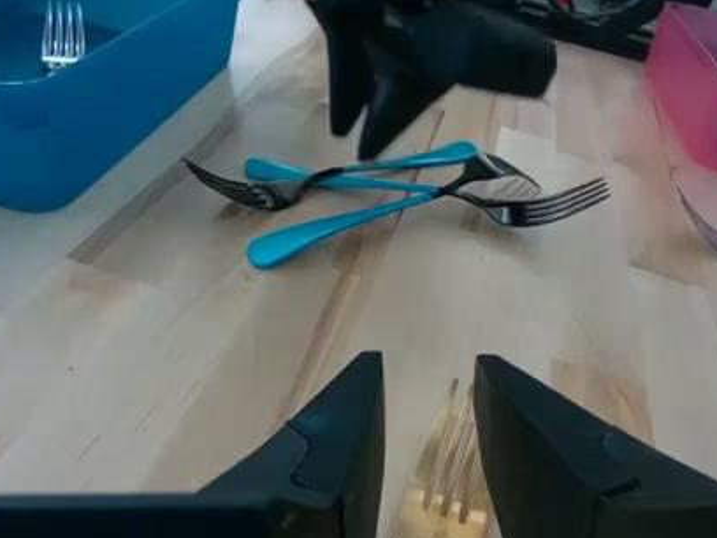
Q1. Give me the range from the camera to the gold fork at <440, 482>.
A1. Depth: 19.7 centimeters.

Q2. From this vantage point, how far off is the surface at <449, 475>?
A2. Approximately 20.0 centimeters.

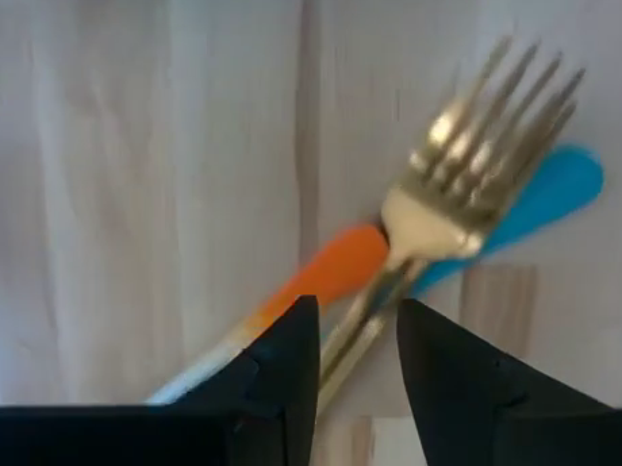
Q3. Give me the range from the camera to the surface at <103, 79>.
A3. Depth: 13.1 centimeters.

Q4. From this vantage point, how far off is the gold fork at <465, 195>?
A4. Approximately 12.2 centimeters.

